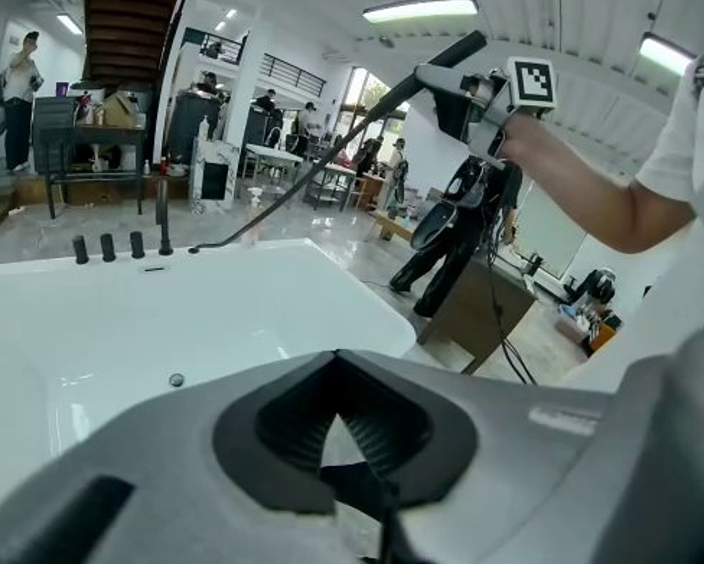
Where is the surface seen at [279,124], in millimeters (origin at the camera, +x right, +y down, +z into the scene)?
(-1145, -2520, 2825)

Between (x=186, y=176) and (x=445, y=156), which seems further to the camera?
(x=445, y=156)

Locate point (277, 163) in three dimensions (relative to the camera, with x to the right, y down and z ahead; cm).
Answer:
(-107.8, -172.6, 277.5)

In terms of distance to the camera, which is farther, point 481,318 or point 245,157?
point 245,157

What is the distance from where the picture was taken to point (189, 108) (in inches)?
66.11

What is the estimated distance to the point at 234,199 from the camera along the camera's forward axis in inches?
105.23

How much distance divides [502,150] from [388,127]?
24.511 ft

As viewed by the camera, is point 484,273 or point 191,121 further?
point 191,121

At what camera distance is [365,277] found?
7.695 feet

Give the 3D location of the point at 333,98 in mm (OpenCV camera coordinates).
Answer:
(-530, -6735, 6347)

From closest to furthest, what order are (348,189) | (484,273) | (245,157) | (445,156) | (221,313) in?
(221,313)
(484,273)
(245,157)
(348,189)
(445,156)

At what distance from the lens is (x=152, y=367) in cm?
66.8

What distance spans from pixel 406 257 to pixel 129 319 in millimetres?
3190

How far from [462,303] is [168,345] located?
5.317ft

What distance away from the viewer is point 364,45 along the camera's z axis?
218.6 cm

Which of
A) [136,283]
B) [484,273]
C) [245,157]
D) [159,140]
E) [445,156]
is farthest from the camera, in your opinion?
[445,156]

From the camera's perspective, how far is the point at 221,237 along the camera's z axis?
188.3cm

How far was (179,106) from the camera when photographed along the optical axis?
5.265ft

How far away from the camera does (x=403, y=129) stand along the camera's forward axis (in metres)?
5.733

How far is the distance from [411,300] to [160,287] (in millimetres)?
2160

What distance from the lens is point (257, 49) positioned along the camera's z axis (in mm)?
1593

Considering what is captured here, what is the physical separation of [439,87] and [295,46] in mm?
9156

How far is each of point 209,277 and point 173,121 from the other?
8.811 feet
